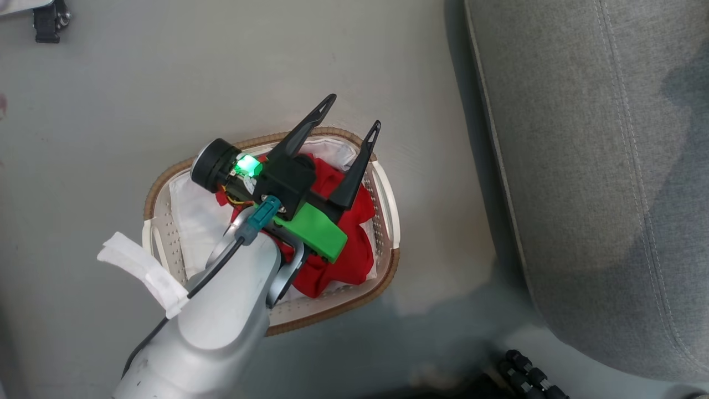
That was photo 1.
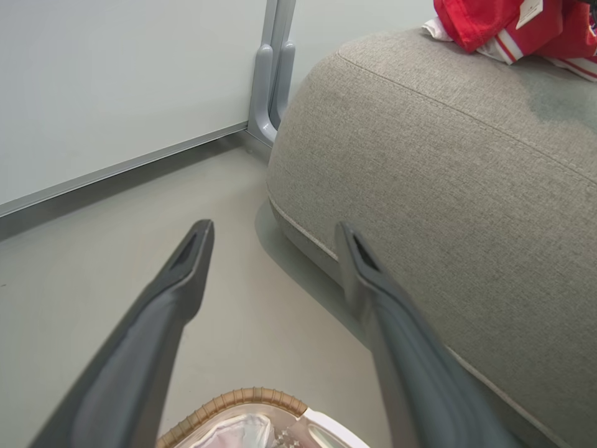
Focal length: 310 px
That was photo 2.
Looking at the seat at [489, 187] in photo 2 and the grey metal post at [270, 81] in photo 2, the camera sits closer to the seat.
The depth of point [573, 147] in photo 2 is 25.3 cm.
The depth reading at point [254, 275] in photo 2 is 48.6 cm.
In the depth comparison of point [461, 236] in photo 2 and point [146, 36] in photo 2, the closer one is point [461, 236] in photo 2.
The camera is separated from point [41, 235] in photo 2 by 42.5 cm.
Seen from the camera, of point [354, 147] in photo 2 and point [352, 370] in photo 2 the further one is point [352, 370] in photo 2.
